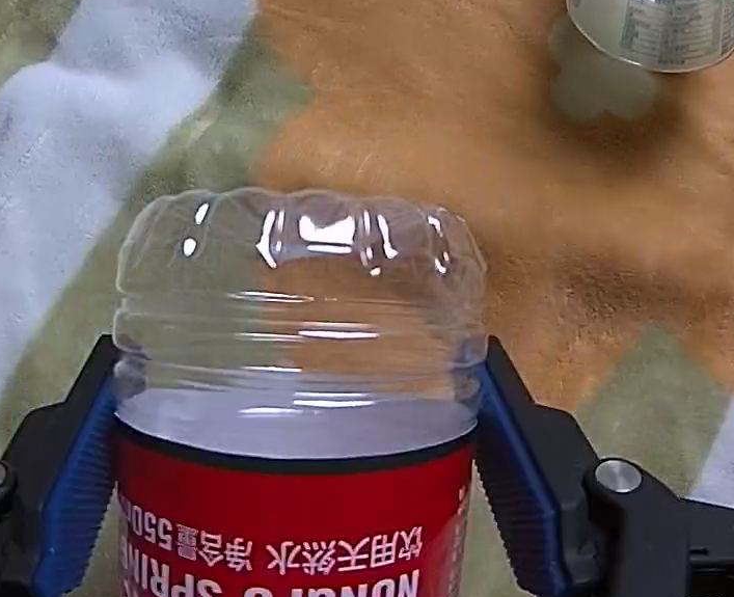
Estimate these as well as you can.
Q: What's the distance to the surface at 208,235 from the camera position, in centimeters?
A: Around 9.5 cm.
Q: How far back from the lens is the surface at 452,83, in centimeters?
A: Around 20.4 cm.
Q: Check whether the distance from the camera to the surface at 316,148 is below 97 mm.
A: No.
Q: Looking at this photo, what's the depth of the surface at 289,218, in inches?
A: Around 3.7 in.
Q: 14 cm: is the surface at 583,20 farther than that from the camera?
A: Yes.
